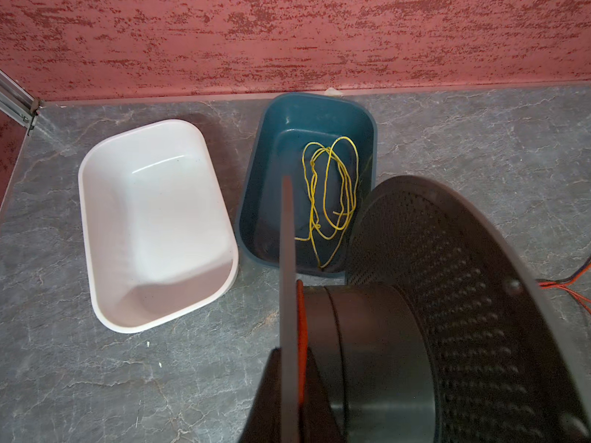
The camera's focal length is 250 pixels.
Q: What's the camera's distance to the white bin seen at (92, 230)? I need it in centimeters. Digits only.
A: 29.5
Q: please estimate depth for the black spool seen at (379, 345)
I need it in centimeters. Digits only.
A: 11.3
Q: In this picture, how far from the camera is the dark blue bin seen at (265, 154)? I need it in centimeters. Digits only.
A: 37.3
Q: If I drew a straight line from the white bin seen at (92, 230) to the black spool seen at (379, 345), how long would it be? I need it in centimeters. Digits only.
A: 33.8
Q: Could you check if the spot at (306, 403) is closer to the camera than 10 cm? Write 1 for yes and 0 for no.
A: 1
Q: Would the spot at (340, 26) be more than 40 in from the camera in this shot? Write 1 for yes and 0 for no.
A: 0
